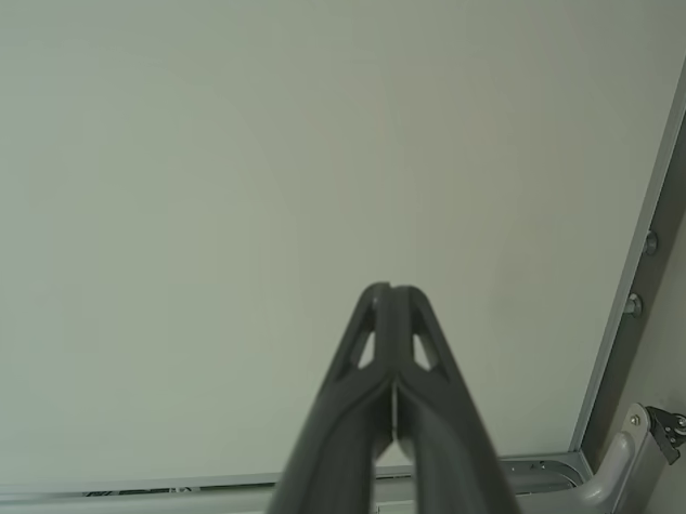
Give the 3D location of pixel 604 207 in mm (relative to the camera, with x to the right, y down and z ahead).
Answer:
(346, -66, 681)

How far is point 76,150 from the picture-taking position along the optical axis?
0.62m

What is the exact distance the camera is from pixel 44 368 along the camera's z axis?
0.77 meters

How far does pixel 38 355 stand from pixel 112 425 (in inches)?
6.35

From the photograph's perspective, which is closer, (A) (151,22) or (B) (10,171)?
(A) (151,22)

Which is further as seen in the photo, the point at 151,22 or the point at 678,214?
the point at 678,214

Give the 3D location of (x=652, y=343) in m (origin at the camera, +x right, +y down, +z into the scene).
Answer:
(0.477, 0.134, 0.784)

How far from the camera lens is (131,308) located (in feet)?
2.39

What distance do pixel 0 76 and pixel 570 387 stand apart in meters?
0.88

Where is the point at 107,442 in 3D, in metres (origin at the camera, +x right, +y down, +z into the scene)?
(-0.371, 0.294, 0.855)

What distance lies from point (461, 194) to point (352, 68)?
8.12 inches

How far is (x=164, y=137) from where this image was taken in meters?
0.62

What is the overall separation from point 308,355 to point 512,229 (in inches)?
13.50

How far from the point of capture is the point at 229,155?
0.64 metres

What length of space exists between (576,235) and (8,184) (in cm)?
71.3

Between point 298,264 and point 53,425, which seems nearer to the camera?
point 298,264

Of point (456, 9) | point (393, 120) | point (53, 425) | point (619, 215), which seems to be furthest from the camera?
point (53, 425)

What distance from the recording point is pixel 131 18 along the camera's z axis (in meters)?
0.56

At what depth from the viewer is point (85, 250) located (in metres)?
0.68

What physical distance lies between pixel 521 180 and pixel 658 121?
178 millimetres

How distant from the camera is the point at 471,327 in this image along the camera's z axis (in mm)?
773

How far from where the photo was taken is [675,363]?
732 mm

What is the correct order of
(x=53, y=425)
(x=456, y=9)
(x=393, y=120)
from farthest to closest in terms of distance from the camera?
(x=53, y=425) → (x=393, y=120) → (x=456, y=9)
